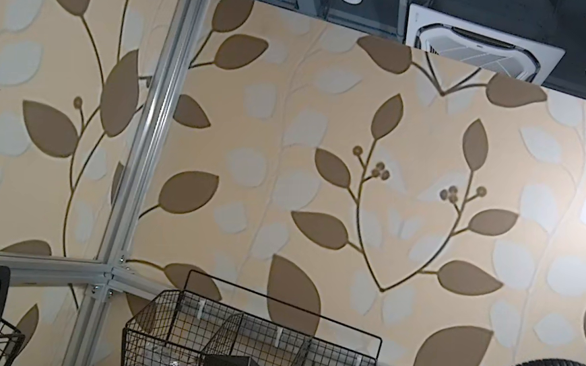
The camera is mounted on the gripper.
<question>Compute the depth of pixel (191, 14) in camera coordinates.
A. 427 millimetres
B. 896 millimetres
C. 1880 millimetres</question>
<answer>B. 896 millimetres</answer>
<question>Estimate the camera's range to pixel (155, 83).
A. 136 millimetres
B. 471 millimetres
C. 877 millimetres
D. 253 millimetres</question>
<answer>C. 877 millimetres</answer>
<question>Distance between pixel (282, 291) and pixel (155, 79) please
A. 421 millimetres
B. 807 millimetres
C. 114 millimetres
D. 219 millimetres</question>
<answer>A. 421 millimetres</answer>
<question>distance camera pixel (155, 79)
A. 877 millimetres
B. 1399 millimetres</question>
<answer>A. 877 millimetres</answer>
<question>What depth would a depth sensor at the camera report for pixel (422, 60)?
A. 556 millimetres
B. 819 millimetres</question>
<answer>B. 819 millimetres</answer>
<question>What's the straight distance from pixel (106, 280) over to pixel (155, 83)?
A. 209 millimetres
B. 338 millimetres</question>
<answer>B. 338 millimetres</answer>
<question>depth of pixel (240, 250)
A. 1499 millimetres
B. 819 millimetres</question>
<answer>B. 819 millimetres</answer>
